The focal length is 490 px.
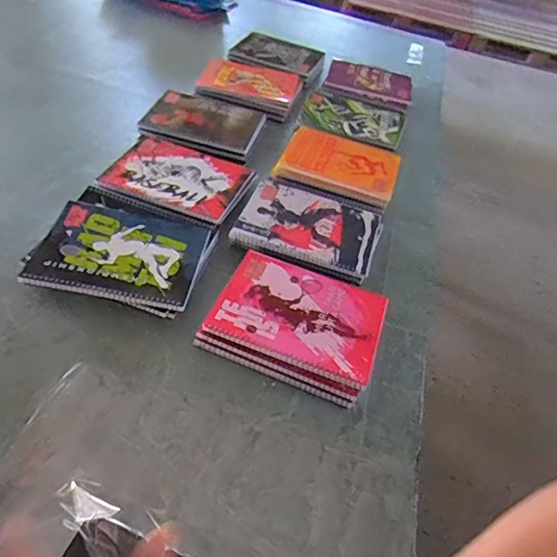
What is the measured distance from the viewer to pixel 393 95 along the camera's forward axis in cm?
109.5

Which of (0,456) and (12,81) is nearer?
(0,456)

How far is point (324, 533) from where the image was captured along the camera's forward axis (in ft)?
1.497

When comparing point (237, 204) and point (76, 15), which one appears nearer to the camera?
point (237, 204)

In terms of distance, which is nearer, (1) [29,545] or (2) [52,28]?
(1) [29,545]

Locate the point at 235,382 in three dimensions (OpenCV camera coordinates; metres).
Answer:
(-0.048, 0.116, 0.544)

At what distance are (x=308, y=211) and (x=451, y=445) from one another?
63.11 inches

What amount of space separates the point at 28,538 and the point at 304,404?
12.19 inches

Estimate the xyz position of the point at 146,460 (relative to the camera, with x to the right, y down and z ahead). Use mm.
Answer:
(-126, 173, 463)

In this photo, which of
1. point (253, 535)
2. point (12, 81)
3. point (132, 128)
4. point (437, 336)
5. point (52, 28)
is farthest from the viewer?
point (437, 336)

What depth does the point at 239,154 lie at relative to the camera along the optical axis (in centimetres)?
85.2

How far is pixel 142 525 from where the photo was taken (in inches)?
16.73

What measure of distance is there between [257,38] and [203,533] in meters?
1.160

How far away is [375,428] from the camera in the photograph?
538mm

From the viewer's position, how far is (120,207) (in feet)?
2.231

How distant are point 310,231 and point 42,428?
0.422m

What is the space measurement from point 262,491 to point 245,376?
0.128m

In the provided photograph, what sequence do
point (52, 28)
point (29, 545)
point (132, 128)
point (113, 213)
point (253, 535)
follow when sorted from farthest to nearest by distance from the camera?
point (52, 28) > point (132, 128) > point (113, 213) > point (253, 535) > point (29, 545)

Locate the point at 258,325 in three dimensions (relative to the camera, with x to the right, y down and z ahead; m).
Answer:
(-0.023, 0.056, 0.573)

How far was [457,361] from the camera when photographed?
76.59 inches

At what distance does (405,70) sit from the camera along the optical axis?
1.395m

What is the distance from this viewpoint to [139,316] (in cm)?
58.9

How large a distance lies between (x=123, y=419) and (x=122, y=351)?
3.60 inches
